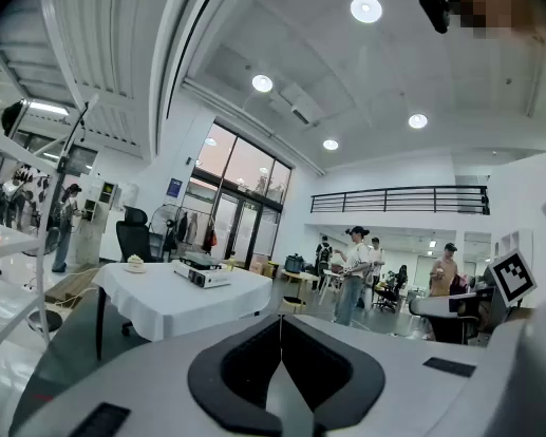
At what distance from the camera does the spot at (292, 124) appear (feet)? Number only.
17.6
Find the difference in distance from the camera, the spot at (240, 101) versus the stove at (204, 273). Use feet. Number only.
12.8
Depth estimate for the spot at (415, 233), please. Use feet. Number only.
13.2
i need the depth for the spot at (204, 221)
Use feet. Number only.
14.8
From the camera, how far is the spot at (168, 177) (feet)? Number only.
12.3
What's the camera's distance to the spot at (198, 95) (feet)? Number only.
12.8
